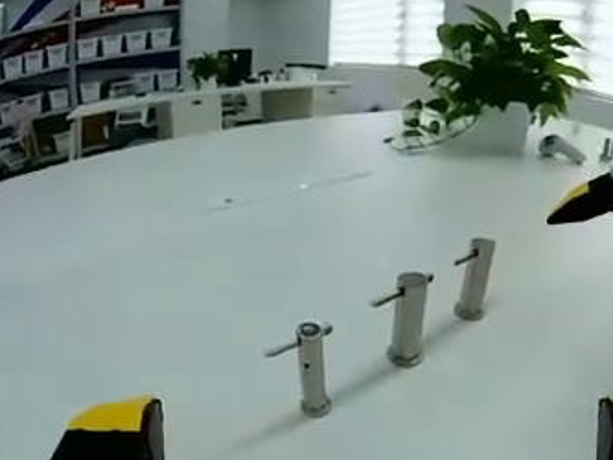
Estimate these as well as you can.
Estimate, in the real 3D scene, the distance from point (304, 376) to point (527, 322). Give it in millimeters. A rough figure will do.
Looks like 194 mm.
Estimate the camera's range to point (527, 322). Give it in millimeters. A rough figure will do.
275 mm, roughly.
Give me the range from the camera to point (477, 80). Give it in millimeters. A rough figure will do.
Around 772 mm.
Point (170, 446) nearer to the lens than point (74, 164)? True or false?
True.
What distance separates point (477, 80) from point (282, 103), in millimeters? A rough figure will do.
Around 3245 mm.
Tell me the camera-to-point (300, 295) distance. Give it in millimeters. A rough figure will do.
Its depth is about 335 mm.
